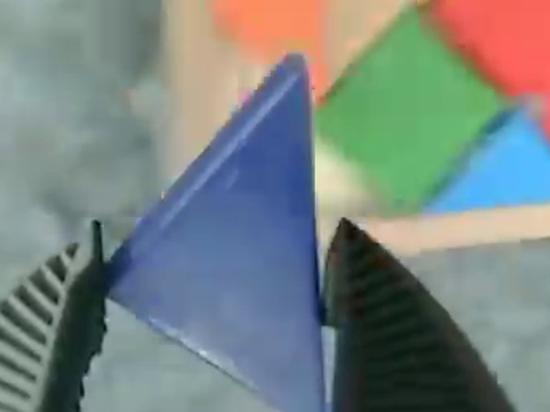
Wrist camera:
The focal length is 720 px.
At what distance from the camera does the surface at (546, 316) appear? Use centimeters. Round it. Roughly 21 cm from the viewpoint.
Could you estimate how far the surface at (186, 388) is from the camera? Use centimeters. Round it. Depth: 19 cm.
In terms of depth, which comes first from the camera: the dark blue triangle seen at (239, 238) or the surface at (245, 403)? The nearer one is the dark blue triangle seen at (239, 238).
Range to the surface at (448, 106)? Use centimeters. Round it. It's roughly 18 cm from the lens.
Estimate how far from the lens the surface at (29, 296) is. Use centimeters. Round it. It's 10 cm away.
Estimate depth: the surface at (339, 103). Use centimeters. Round it. Somewhere near 17 cm.
Quick check: how far is the surface at (546, 316) from the surface at (448, 106)? Use centimeters. Round it. The distance is about 7 cm.
